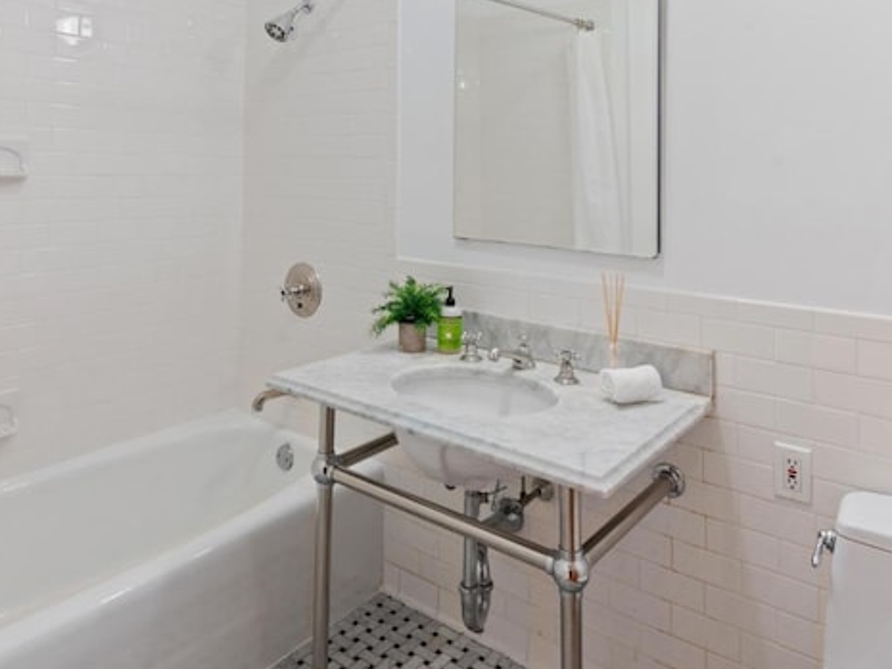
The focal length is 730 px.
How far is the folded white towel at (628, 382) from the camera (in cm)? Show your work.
Edges: (600, 388), (662, 382)
Actual size ≈ 12.8 cm
Apparent size = √((662 - 600)² + (388 - 382)²) = 62 px
Distance from the camera = focal length × actual size / apparent size = 730 × 12.8 / 62 = 150.7 cm
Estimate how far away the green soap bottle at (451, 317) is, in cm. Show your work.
Edges: (450, 287), (449, 355)
Actual size ≈ 17.4 cm
Apparent size = √((450 - 449)² + (355 - 287)²) = 68 px
Distance from the camera = focal length × actual size / apparent size = 730 × 17.4 / 68 = 186.8 cm
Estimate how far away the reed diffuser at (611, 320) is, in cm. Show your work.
Edges: (613, 275), (613, 367)
Actual size ≈ 21.6 cm
Apparent size = 367 - 275 = 92 px
Distance from the camera = focal length × actual size / apparent size = 730 × 21.6 / 92 = 171.4 cm
